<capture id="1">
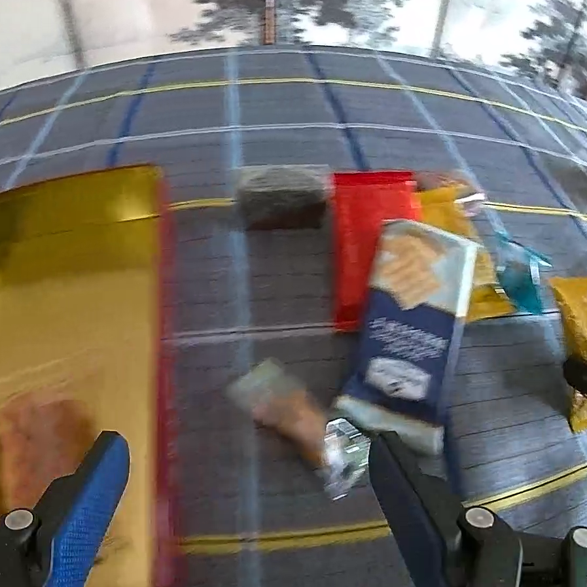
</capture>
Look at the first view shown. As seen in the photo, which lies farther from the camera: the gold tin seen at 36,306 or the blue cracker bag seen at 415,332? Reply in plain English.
The gold tin is the more distant one.
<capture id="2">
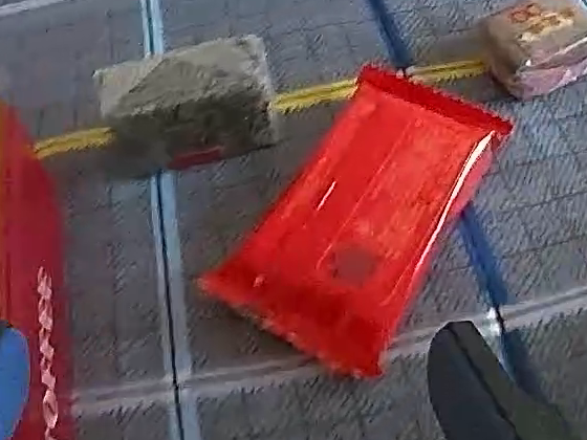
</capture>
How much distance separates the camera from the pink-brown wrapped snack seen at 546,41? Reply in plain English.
Somewhere near 0.226 meters.
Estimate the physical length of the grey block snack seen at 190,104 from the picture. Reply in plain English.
Probably 0.060 meters.
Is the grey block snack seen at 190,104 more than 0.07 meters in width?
nope
